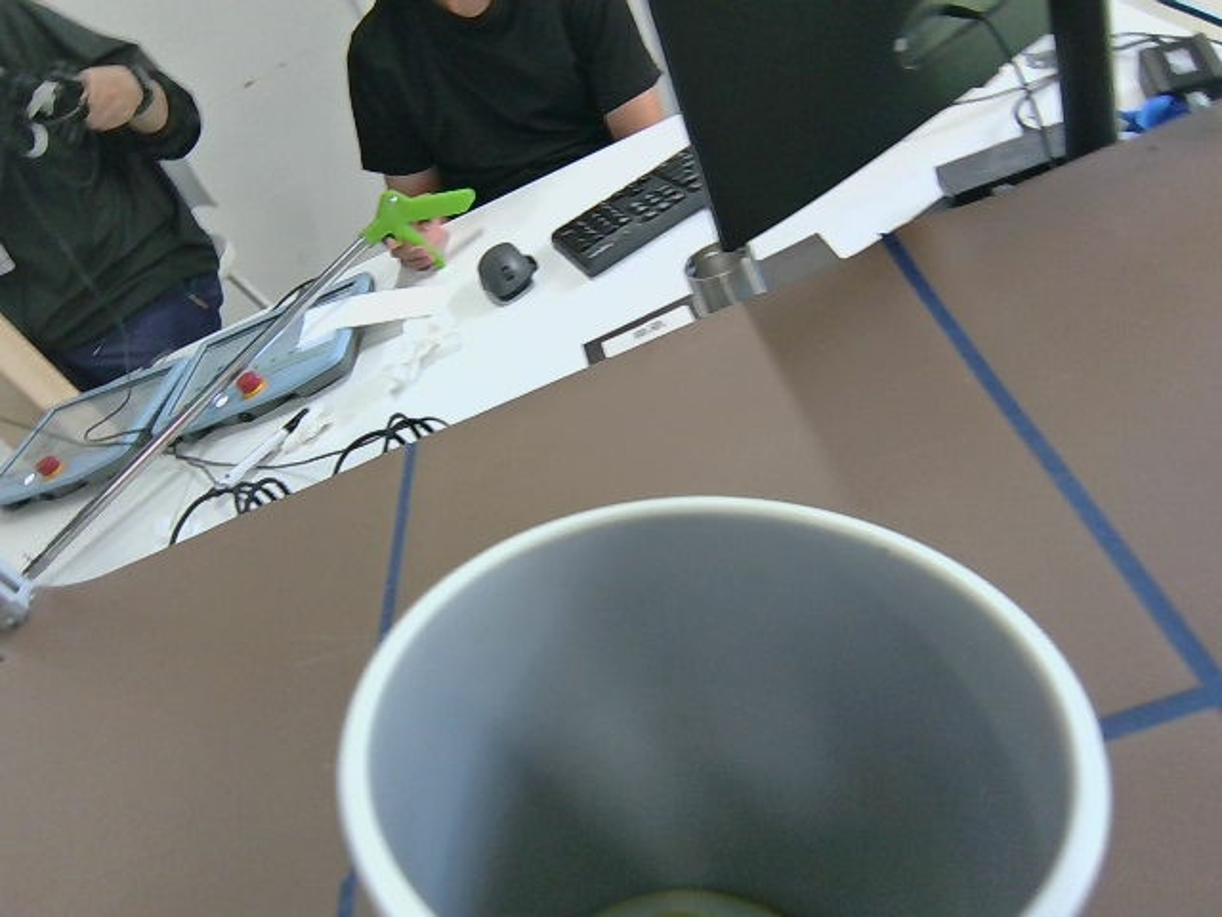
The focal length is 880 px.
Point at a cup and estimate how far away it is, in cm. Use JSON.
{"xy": [760, 702], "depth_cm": 14.9}
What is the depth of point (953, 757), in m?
0.122
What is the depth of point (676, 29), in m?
0.559
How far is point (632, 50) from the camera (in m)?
1.309
